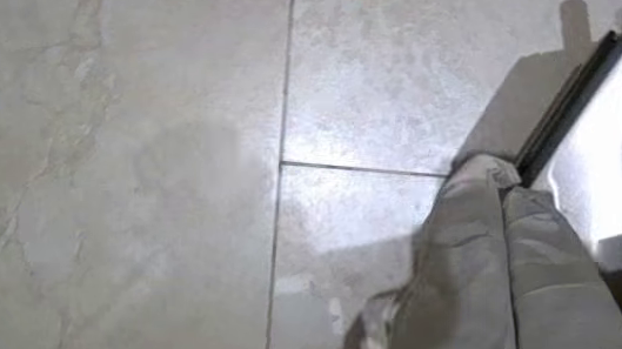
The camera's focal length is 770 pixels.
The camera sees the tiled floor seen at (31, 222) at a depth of 33.5 inches.
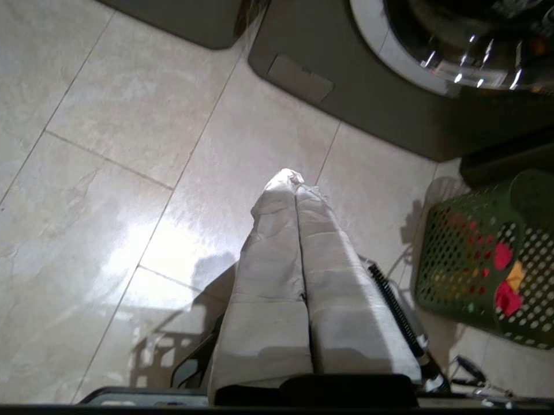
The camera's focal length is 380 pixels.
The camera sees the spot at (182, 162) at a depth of 39.0 inches.
